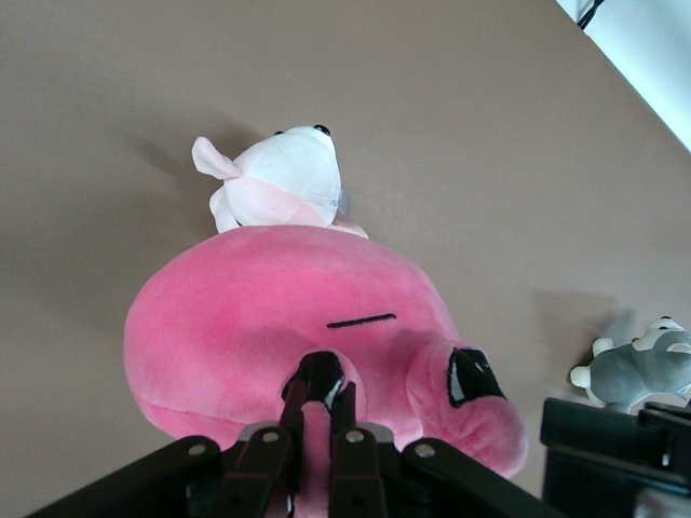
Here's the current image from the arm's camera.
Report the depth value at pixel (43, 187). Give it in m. 0.409 meters
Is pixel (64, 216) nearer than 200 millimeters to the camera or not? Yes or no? no
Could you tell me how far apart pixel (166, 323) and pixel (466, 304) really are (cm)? 51.2 centimeters
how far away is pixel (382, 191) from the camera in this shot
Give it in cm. 54.0 centimeters
